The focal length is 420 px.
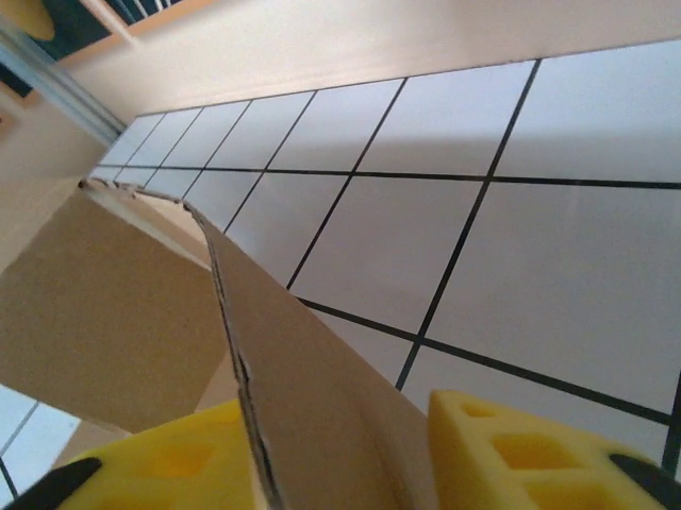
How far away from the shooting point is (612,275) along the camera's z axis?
17.4 centimetres

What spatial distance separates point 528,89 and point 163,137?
44.7cm

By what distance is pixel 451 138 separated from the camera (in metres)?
0.267

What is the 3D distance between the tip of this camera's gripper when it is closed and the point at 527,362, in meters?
0.110

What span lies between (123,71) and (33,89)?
203 millimetres

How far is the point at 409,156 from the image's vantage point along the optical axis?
0.911ft

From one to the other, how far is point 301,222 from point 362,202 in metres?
0.048

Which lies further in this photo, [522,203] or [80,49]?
[80,49]

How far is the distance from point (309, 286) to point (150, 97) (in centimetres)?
46.1

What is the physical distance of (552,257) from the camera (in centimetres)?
19.1

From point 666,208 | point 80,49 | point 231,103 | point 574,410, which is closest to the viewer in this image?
point 574,410

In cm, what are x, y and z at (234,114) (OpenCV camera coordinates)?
(-11.6, -16.0, 46.2)

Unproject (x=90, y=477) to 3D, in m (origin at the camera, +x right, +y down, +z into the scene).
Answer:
(-0.036, 0.031, 0.059)

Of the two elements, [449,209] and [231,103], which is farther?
[231,103]

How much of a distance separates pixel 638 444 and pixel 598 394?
0.063 ft

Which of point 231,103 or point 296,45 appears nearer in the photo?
point 296,45

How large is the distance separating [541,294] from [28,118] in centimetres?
75.9

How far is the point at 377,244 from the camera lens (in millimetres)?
250

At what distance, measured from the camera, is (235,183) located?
379 mm

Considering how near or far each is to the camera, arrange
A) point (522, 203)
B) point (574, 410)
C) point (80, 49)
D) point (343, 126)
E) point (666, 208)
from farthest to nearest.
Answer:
point (80, 49)
point (343, 126)
point (522, 203)
point (666, 208)
point (574, 410)

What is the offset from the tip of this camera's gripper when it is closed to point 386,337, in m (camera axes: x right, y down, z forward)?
(0.022, 0.005, 0.121)

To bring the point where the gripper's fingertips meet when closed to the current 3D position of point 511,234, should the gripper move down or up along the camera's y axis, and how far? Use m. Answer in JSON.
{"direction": "up", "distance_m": 0.047}

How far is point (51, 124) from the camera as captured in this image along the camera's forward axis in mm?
658

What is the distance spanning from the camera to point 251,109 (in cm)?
44.6

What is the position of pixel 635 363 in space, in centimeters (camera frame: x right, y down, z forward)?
(10.9, 3.9, 15.3)

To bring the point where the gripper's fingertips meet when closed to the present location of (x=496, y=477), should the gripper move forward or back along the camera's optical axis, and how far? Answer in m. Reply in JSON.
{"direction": "back", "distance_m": 0.036}

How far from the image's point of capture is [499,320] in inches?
7.42
